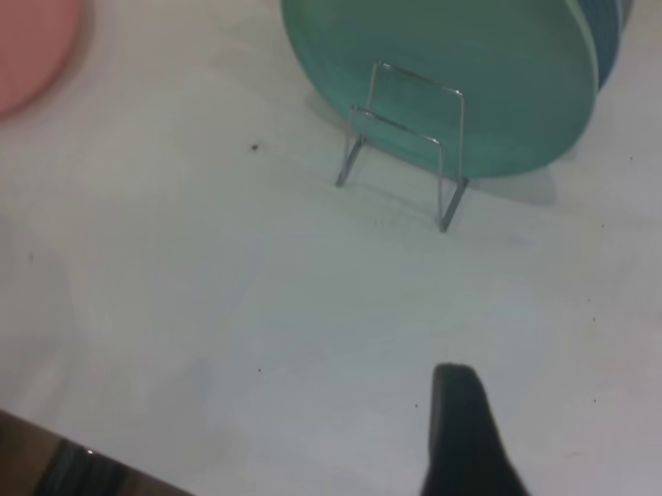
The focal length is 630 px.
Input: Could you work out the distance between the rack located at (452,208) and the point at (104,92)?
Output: Around 296mm, point to point.
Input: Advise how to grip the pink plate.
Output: Grip it gently by the rim
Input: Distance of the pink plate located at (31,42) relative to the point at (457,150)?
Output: roughly 365mm
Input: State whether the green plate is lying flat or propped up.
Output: Propped up
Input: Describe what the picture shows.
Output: A green plate stands in a small metal wire rack on a scuffed white surface, with a bluish item behind it, part of a pink plate at the upper left and a blurry dark gripper finger at the bottom.
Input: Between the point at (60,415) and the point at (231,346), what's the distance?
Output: ~121mm
